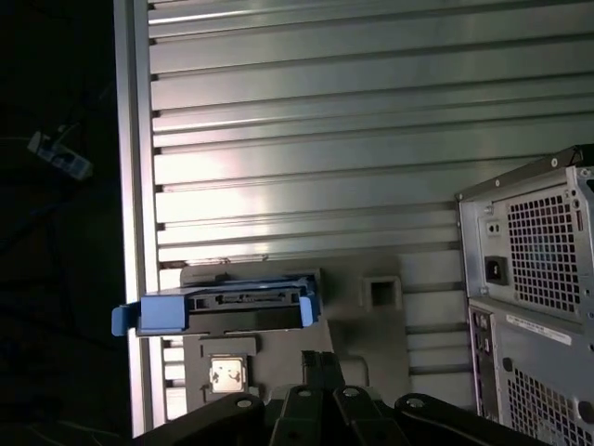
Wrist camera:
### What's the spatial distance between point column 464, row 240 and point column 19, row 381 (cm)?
149.2 centimetres

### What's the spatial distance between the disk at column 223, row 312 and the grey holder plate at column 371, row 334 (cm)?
19.1 centimetres

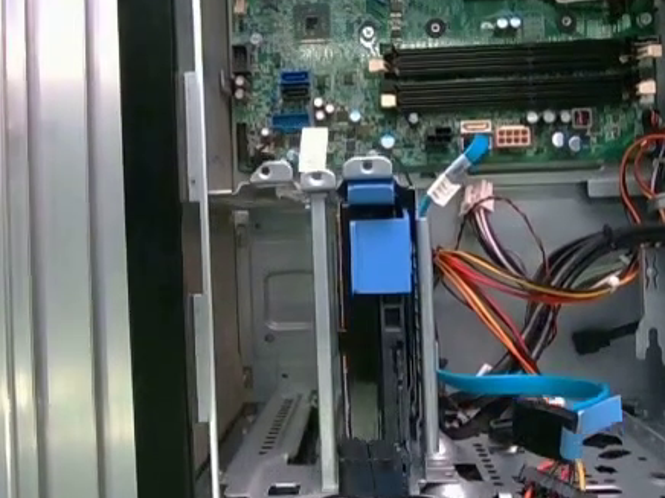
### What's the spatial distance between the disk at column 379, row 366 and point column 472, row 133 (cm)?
17.6 centimetres

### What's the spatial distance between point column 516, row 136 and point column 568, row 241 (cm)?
7.3 centimetres

